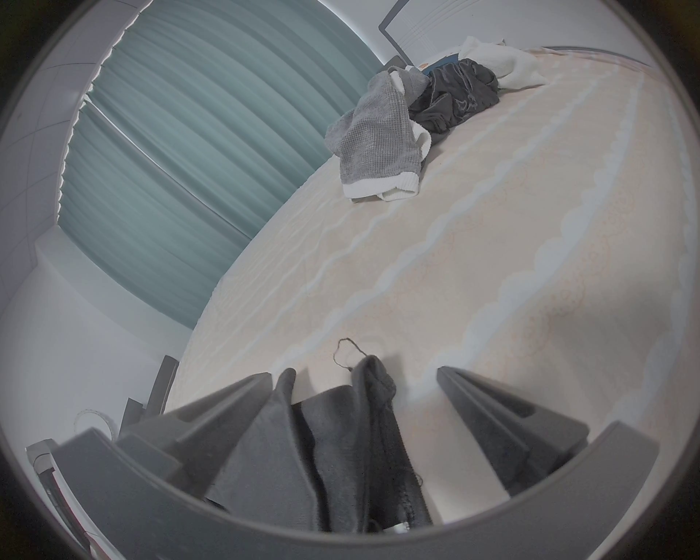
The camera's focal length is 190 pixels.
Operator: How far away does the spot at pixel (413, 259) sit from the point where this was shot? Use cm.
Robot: 13.7 cm
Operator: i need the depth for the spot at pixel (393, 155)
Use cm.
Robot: 20.0 cm
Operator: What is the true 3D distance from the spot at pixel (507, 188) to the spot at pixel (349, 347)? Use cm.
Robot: 16.8 cm
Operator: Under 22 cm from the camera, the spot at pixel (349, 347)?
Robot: yes
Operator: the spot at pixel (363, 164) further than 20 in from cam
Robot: no
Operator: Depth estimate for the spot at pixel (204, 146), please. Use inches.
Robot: 38.5 in
